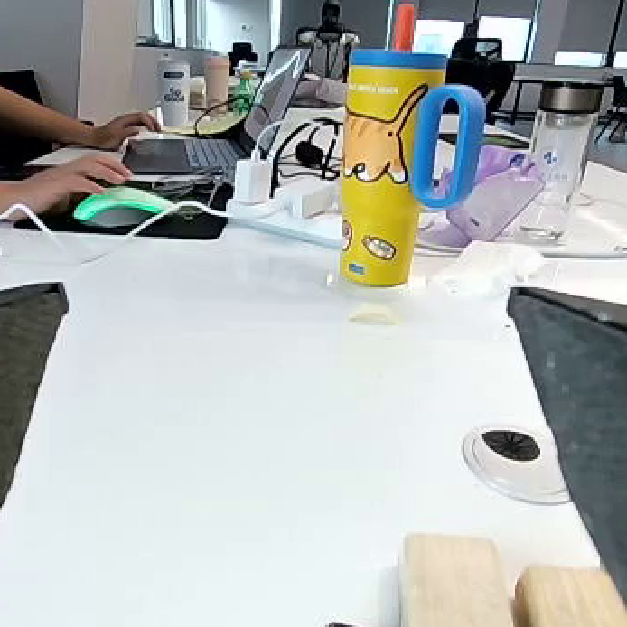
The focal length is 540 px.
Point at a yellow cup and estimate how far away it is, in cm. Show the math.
Pixel: (396, 98)
Edge pixels: (402, 283), (419, 54)
Apparent size = √((419 − 402)² + (283 − 54)²) = 230 px
True size ≈ 20.1 cm
Distance = focal length × true size / apparent size = 540 × 20.1 / 230 = 47.2 cm
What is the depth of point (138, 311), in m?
0.43
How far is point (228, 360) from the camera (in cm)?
37.0
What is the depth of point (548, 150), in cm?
62.2
